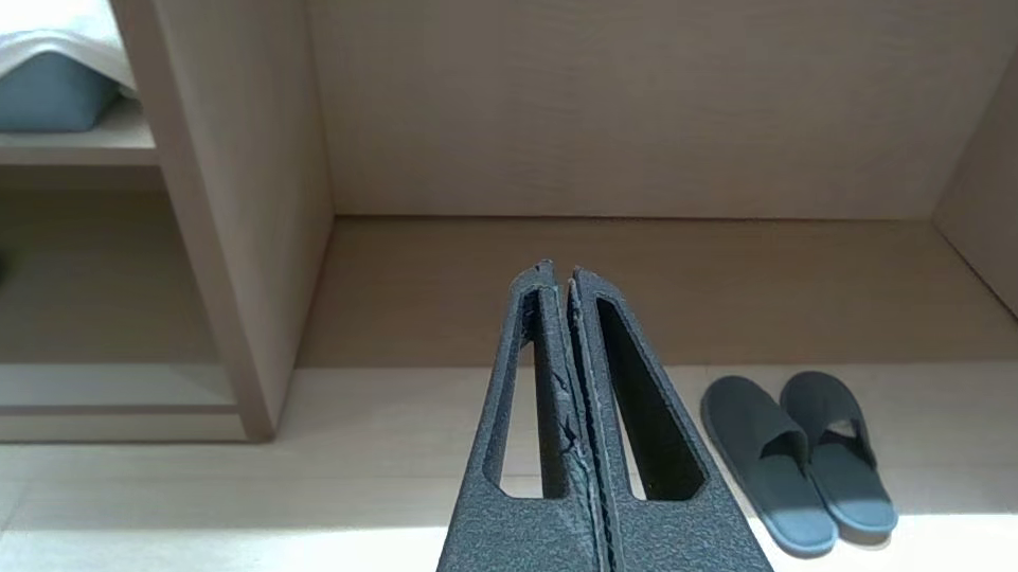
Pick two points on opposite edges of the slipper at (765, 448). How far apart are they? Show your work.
True size ~ 26.2 cm
Edges: (722, 378), (828, 550)
Size in pixels = sqrt((828 - 722)**2 + (550 - 378)**2) = 202 px
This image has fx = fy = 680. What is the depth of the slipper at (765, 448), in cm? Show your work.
Distance = focal length * true size / size in pixels = 680 * 26.2 / 202 = 88.2 cm
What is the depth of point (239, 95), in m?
0.742
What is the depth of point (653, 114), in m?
1.173
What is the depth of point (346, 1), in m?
1.038
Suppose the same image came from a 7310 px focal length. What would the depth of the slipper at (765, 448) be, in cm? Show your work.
Distance = focal length * true size / size in pixels = 7310 * 26.2 / 202 = 948.1 cm
